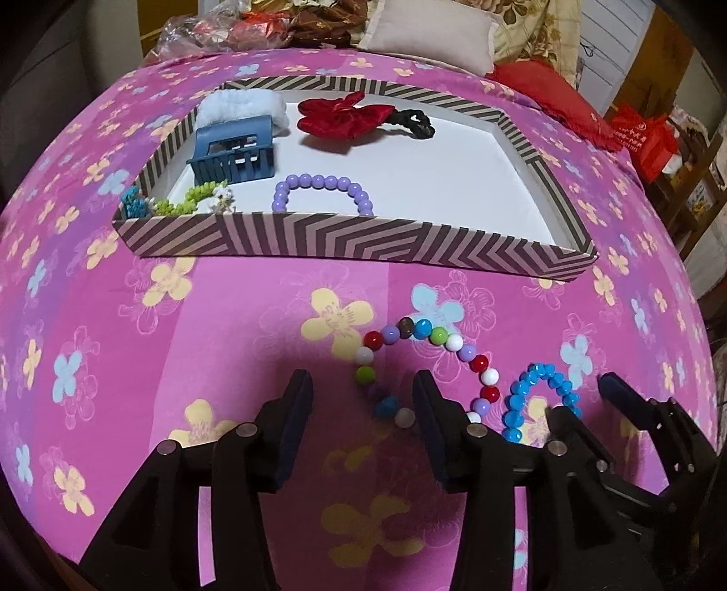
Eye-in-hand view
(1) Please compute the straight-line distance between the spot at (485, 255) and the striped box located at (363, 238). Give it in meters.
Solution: 0.074 m
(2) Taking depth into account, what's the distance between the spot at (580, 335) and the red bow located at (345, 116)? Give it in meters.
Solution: 0.261 m
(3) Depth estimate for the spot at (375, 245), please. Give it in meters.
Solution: 0.146 m
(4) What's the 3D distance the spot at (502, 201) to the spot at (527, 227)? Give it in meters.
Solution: 0.033 m
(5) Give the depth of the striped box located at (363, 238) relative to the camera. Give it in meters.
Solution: 0.141 m
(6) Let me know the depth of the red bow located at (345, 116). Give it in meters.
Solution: 0.203 m
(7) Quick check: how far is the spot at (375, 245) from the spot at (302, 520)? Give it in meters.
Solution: 0.143 m
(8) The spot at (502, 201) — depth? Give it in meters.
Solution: 0.213 m
